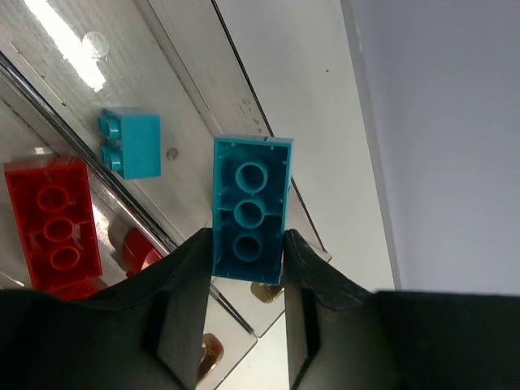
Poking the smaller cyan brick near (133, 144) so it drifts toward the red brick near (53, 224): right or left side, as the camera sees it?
Right.
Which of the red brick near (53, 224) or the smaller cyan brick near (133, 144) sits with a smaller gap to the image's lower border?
The red brick.
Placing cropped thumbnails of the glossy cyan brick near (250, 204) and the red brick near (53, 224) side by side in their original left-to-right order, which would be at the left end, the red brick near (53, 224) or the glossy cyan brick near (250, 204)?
The red brick.
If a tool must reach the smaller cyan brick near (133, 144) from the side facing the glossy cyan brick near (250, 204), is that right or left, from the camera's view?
Right.
